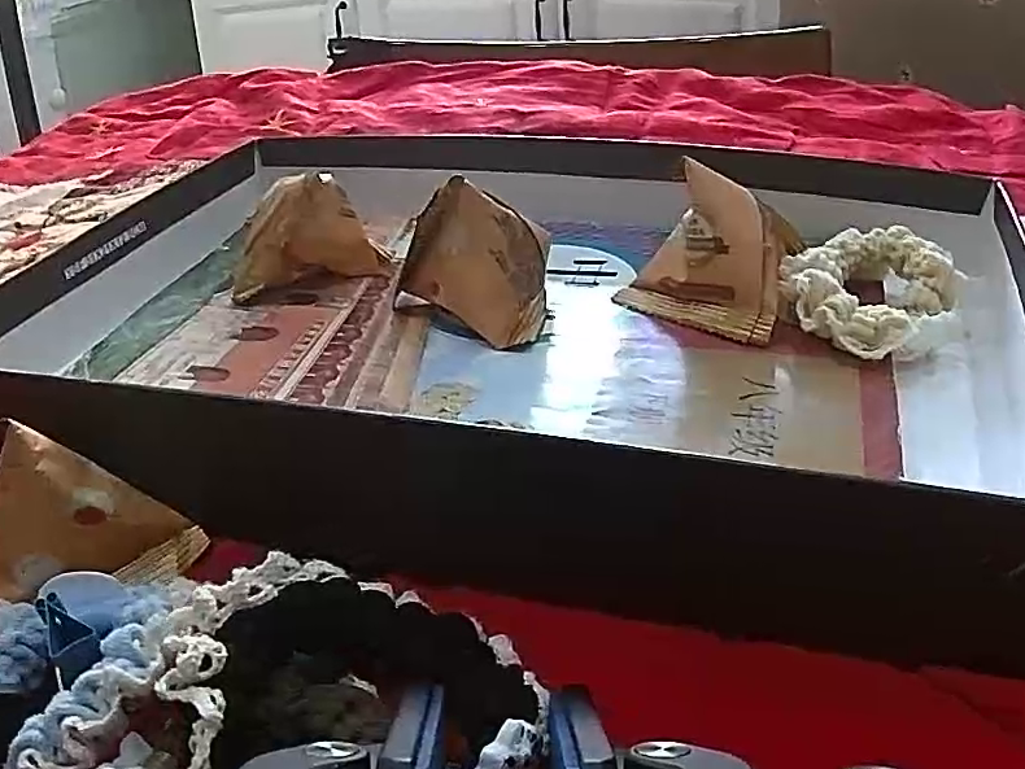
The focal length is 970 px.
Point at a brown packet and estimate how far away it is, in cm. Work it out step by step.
Location: (715, 269)
Opposite edges: (688, 324), (754, 196)
Size in pixels = sqrt((754 - 688)**2 + (324 - 196)**2) = 144 px
True size ~ 4.6 cm
Depth = focal length * true size / size in pixels = 970 * 4.6 / 144 = 31.0 cm
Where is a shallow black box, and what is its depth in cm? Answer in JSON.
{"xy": [968, 555], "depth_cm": 16.4}
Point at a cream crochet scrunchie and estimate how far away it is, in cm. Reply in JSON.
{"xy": [816, 280], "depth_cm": 28.0}
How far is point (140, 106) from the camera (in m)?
0.693
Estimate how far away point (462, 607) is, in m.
0.208
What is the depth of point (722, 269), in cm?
28.8
